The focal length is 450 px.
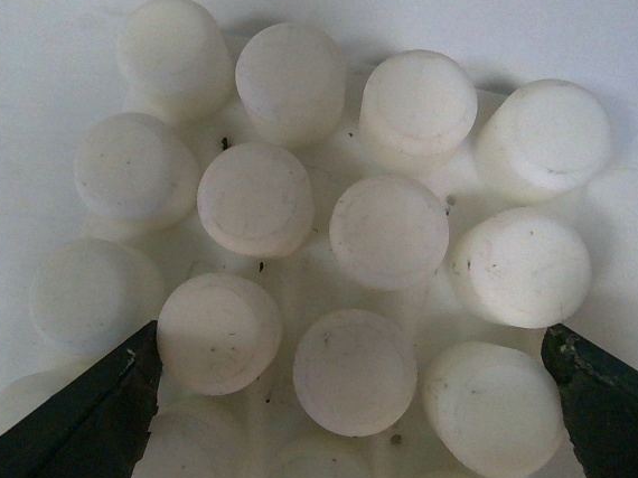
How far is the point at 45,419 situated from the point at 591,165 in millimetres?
117

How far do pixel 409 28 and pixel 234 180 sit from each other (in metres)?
0.076

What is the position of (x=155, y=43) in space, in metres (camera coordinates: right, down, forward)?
(-0.039, -0.047, 0.105)

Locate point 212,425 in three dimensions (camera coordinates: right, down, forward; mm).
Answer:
(-23, 41, 96)

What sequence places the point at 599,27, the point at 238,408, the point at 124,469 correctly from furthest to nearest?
the point at 599,27 > the point at 238,408 > the point at 124,469

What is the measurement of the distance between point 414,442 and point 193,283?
65 millimetres

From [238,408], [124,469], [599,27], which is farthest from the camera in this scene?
[599,27]

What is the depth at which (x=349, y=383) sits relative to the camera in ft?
0.307

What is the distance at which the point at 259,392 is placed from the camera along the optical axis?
0.109 metres

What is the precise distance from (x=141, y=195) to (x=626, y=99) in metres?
0.135

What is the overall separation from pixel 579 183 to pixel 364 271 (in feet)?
0.175

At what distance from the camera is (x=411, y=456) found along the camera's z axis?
0.351 feet

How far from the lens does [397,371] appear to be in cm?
9.4

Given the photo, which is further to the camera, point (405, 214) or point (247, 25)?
point (247, 25)

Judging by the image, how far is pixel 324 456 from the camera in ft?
0.318

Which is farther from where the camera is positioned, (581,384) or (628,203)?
(628,203)

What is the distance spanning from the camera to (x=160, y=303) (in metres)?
0.107

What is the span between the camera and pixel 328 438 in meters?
0.105

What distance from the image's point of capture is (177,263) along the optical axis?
114 mm

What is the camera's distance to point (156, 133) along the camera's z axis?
0.104m

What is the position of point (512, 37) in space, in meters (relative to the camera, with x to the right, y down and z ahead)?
(0.057, -0.060, 0.133)

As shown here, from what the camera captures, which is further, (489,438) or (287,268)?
(287,268)
